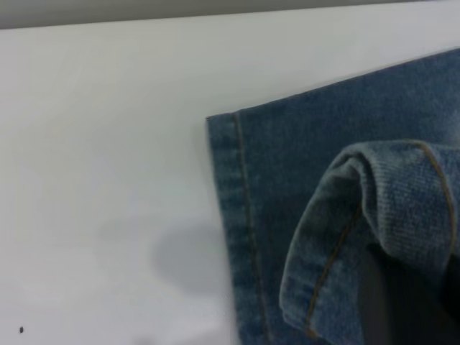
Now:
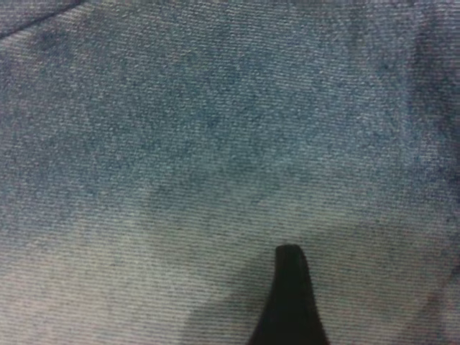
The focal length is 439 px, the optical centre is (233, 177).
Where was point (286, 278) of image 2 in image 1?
on the gripper
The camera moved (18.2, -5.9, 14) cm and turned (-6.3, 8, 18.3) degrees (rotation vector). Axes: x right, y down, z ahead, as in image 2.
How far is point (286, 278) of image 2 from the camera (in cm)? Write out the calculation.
Match in image 1: it moves with the camera, so can't triangulate
Depth ≈ 10.5 cm
